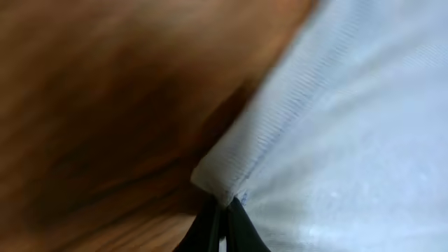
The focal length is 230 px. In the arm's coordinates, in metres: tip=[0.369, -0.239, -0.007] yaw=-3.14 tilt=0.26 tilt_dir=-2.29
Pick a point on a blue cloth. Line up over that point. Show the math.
Blue cloth: at (350, 140)
Going straight down, the gripper lands at: (221, 204)
Gap right in the picture ≈ 0.057 m
Gap up in the picture ≈ 0.026 m
Picture right, in the arm's axes = (cos(yaw), sin(yaw)) = (cos(-3.14), sin(-3.14)) = (-1.000, -0.002)
Picture up, in the arm's axes = (-sin(yaw), cos(yaw)) = (0.002, -1.000)
Move = gap right × picture right + gap up × picture up = 0.057 × (-1.000, -0.002) + 0.026 × (0.002, -1.000) = (-0.057, -0.026) m
New position = tip + move = (0.369, -0.239) + (-0.057, -0.026) = (0.312, -0.265) m
Distance to move = √((-0.057)² + (-0.026)²) = 0.063 m
Already lined up (within 0.02 m)? 0.063 ≥ 0.02, so no
